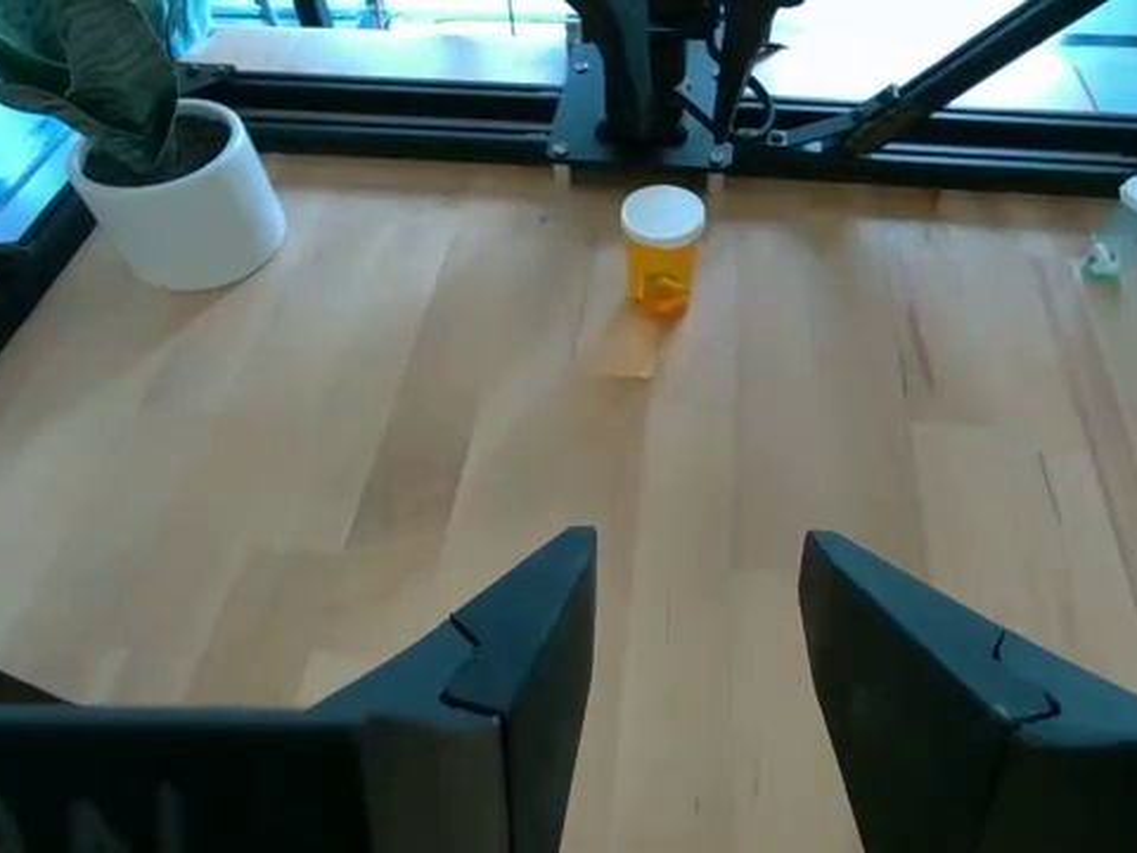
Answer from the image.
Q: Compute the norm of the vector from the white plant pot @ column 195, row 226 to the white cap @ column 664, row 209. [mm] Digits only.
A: 279
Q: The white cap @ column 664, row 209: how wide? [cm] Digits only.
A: 4.5
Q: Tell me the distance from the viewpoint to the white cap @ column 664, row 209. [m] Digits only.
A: 0.423
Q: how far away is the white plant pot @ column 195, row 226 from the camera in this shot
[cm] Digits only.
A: 45.2
